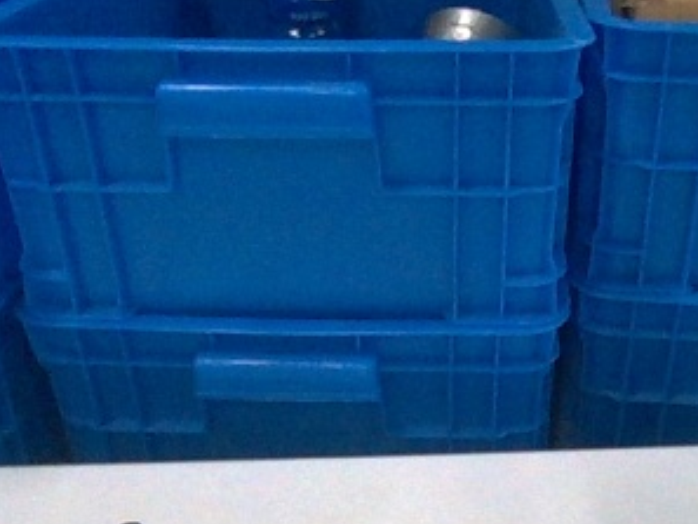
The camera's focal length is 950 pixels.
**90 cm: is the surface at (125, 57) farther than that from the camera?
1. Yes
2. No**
2

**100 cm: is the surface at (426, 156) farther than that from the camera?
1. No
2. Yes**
1

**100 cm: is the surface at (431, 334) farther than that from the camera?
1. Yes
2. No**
2

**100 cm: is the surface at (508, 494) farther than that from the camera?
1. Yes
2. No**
2

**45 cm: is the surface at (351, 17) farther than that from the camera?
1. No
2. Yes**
2

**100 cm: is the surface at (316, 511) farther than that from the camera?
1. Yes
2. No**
2

